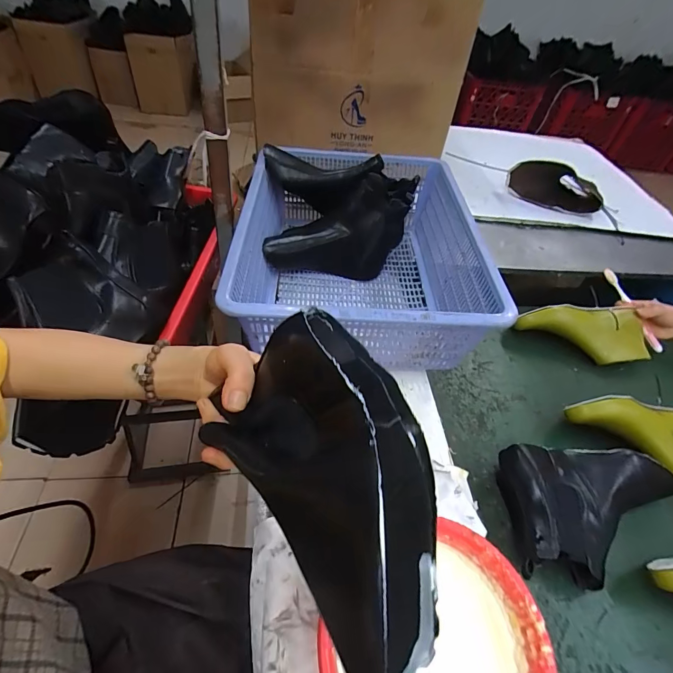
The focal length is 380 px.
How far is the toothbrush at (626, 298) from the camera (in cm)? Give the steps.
Edge pixels: (605, 268), (660, 353)
Physical span across the view: about 20.0 cm
Apparent span = sqrt((660 - 605)^2 + (353 - 268)^2) = 101 px
Distance = focal length * physical span / apparent span = 380 * 20.0 / 101 = 75.2 cm
